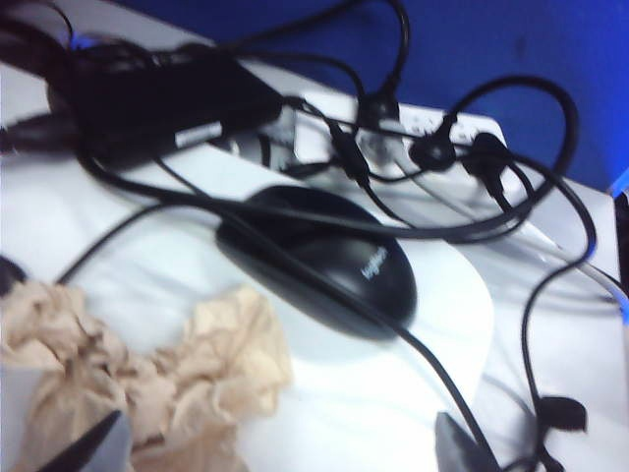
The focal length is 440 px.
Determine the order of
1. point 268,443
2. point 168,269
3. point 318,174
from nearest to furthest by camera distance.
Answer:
point 268,443
point 168,269
point 318,174

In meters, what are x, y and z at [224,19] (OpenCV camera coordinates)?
(-0.095, -0.210, 0.432)

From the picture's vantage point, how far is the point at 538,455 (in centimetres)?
24.2

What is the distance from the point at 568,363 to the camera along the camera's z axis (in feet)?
0.967

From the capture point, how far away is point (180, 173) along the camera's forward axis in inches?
9.99

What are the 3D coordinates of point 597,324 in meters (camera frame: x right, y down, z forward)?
(0.195, 0.063, 0.320)

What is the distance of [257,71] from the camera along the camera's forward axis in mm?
431

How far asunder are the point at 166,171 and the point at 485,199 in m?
0.231

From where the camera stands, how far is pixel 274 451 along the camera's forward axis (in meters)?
0.177

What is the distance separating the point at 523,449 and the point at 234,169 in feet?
0.753

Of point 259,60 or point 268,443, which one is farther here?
point 259,60

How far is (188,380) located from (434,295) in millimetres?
132

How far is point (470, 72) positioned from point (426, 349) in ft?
0.924

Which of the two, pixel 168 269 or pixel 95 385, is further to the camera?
pixel 168 269

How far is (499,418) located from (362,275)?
140mm

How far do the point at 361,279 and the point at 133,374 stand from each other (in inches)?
3.75

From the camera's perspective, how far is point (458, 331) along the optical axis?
0.744 feet

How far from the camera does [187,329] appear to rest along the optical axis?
0.178 m

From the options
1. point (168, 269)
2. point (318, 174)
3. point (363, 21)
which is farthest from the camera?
point (363, 21)

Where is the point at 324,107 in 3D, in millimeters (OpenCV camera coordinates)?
(2, -107, 368)

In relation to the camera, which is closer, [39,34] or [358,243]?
[358,243]

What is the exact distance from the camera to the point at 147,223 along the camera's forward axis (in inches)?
9.08

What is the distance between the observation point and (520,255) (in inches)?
13.33
